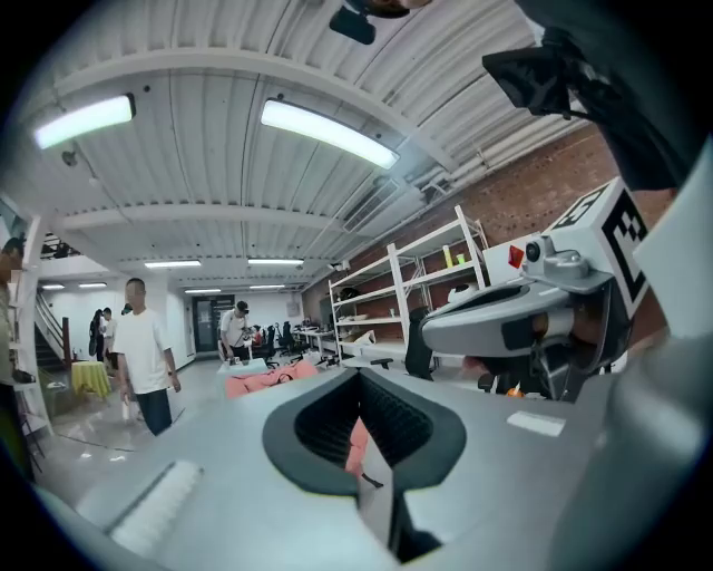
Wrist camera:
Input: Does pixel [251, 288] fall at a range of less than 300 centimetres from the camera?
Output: No.
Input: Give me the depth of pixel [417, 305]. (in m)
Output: Roughly 2.618 metres.
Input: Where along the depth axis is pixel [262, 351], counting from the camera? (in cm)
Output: Roughly 404.6 centimetres.
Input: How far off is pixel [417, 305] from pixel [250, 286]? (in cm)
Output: Roughly 527.8 centimetres.
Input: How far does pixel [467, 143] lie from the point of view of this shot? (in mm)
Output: Roughly 1448 millimetres.
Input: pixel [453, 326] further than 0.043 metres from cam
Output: Yes.
